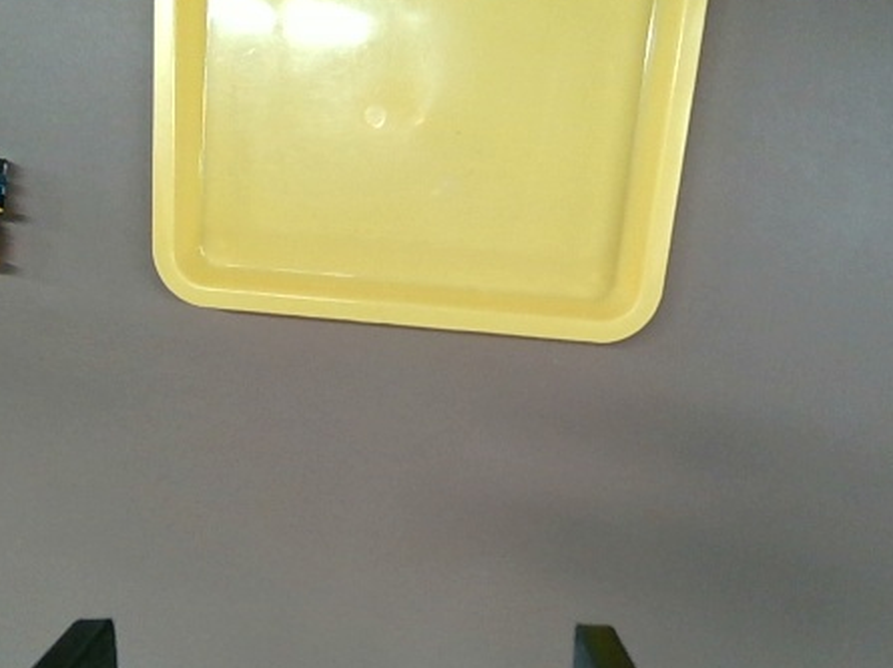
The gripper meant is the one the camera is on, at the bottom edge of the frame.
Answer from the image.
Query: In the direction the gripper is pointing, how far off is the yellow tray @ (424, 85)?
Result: approx. 365 millimeters
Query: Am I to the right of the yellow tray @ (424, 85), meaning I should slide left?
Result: no
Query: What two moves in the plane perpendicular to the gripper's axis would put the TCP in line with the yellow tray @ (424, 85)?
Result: 27 millimeters to the right and 196 millimeters up
